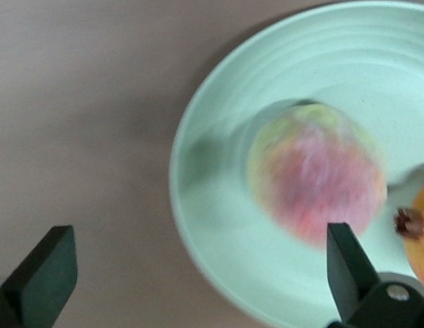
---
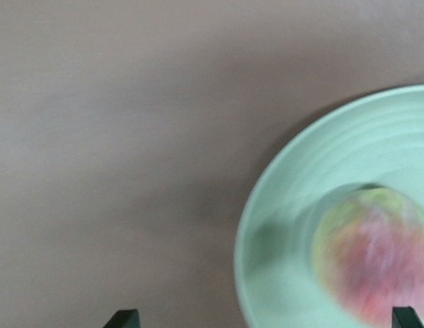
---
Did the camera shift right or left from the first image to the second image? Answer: left
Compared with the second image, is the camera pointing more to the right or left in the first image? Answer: right
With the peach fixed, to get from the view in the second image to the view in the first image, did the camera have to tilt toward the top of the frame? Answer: no
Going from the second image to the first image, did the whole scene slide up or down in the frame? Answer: up
